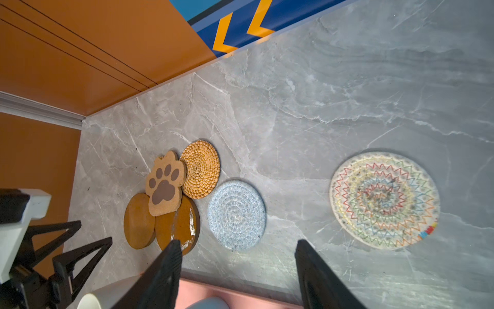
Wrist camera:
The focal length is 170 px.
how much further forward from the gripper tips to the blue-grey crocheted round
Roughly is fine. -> About 154 mm, forward only.
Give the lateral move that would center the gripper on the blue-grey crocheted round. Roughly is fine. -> Maybe 6 mm left.
